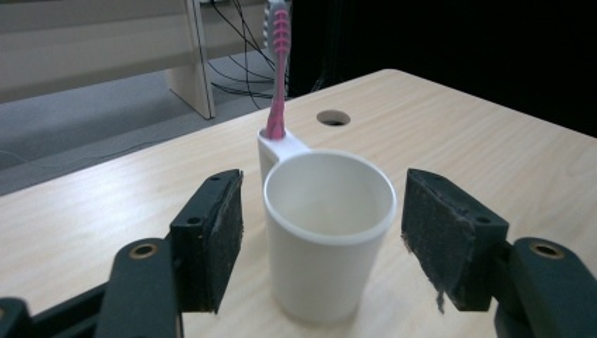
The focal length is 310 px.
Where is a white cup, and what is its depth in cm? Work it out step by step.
Location: (330, 202)
Edge pixels: (325, 151), (341, 319)
Size in the image = sqrt((341 - 325)^2 + (319 - 151)^2) = 169 px
True size ≈ 11.2 cm
Depth = focal length * true size / size in the image = 310 * 11.2 / 169 = 20.5 cm
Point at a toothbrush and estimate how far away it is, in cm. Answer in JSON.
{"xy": [279, 19], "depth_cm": 15.7}
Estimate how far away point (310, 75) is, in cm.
149.0
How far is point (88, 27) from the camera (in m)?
1.18
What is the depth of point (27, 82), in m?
1.16
